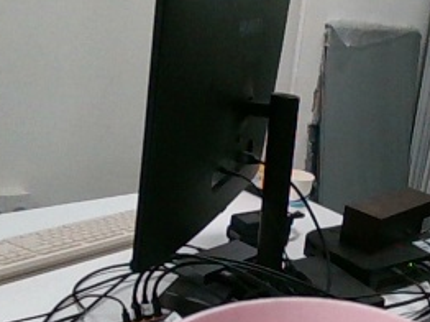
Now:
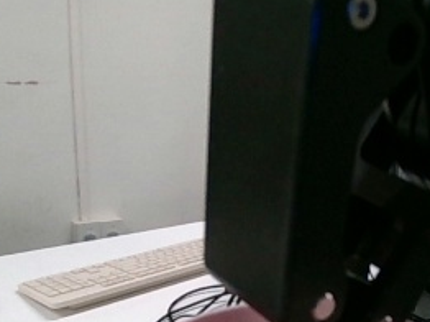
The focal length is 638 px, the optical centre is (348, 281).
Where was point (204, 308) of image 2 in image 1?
[111, 288]
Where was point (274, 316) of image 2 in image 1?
moved
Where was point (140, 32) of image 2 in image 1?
out of view
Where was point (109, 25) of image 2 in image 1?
out of view
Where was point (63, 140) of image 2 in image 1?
out of view
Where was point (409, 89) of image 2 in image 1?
moved
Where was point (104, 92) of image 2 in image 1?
[7, 57]
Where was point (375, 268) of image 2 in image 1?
moved
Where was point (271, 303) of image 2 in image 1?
moved
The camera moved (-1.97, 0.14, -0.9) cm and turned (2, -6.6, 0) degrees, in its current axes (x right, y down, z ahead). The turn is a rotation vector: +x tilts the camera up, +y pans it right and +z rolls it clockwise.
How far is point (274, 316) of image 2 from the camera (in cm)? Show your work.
Same point in image 1: it moved, so can't triangulate
Depth by eye ≈ 11.8 cm
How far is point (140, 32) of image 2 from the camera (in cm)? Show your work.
Same point in image 1: out of view, so can't triangulate
Depth by eye ≈ 219.3 cm
